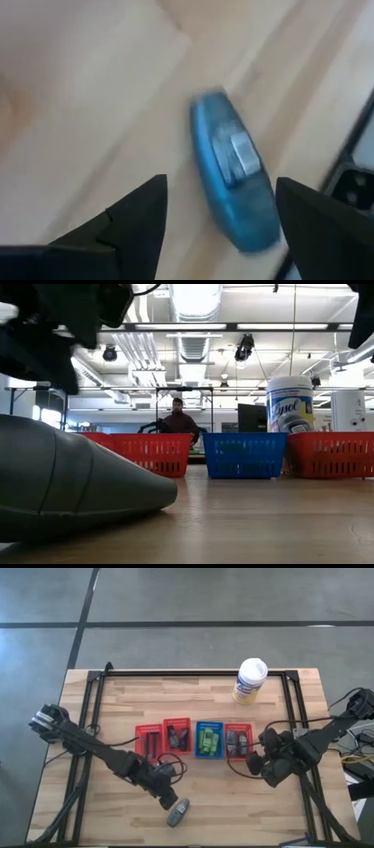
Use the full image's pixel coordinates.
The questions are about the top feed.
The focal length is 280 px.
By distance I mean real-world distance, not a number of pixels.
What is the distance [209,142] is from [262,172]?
4.2 centimetres

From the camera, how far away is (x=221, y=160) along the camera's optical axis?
0.565 ft

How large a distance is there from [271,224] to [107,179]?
0.110 metres

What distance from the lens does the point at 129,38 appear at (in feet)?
0.561

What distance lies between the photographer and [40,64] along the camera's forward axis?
5.96 inches

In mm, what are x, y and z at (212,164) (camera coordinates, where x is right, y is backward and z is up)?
(16, -173, -15)

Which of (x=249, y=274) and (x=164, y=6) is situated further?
(x=249, y=274)

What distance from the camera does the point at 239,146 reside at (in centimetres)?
17.5

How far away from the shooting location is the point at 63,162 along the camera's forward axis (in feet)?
0.534

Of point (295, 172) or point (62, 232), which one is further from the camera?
point (295, 172)

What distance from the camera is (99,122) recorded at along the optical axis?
0.169 metres

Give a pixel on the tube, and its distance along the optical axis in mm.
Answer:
(234, 175), 173 mm

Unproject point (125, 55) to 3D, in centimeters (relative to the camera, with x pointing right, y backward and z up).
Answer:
(-3.7, -17.1, 5.1)

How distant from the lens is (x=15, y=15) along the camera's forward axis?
144 millimetres

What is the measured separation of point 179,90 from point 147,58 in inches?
1.16

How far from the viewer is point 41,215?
6.34 inches

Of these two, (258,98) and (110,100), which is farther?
(258,98)

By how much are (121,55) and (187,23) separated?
0.166 ft
